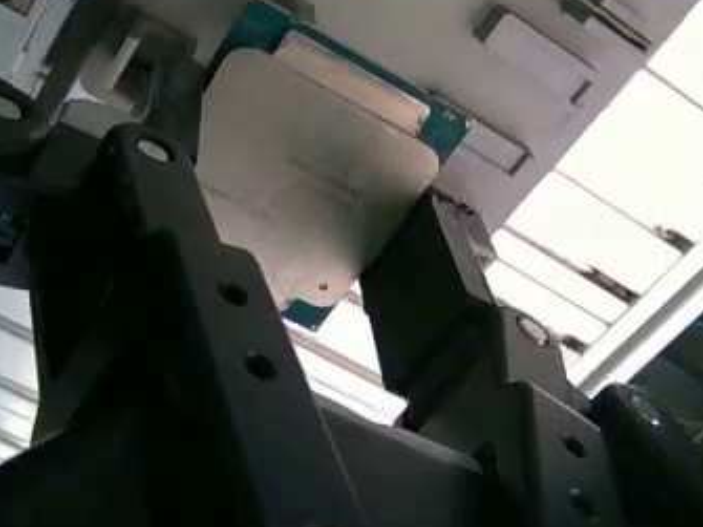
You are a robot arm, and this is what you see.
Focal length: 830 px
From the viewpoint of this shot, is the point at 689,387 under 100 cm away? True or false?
False
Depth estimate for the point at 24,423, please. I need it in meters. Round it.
I'd estimate 0.49 m.
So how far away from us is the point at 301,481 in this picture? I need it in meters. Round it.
It's about 0.07 m away.
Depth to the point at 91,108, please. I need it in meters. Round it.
Roughly 0.12 m from the viewpoint.
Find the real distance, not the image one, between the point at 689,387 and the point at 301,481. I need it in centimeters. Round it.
Looks like 167 cm.
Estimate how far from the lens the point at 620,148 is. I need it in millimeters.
Somewhere near 424 mm.
